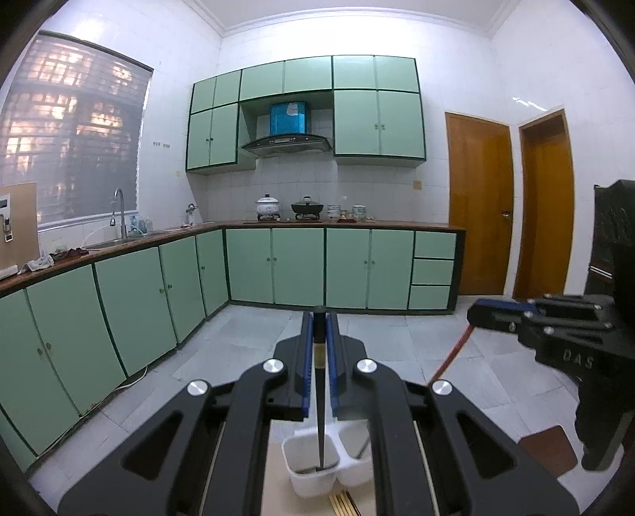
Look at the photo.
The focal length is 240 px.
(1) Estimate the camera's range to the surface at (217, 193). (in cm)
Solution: Depth: 264.8 cm.
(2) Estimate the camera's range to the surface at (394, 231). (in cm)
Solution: Depth: 187.2 cm.
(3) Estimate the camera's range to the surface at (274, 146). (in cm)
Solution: Depth: 203.2 cm.
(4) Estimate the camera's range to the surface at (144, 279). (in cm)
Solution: Depth: 116.5 cm.
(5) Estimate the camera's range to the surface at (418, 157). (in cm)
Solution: Depth: 179.4 cm.
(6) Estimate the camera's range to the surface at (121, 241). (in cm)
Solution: Depth: 121.4 cm.
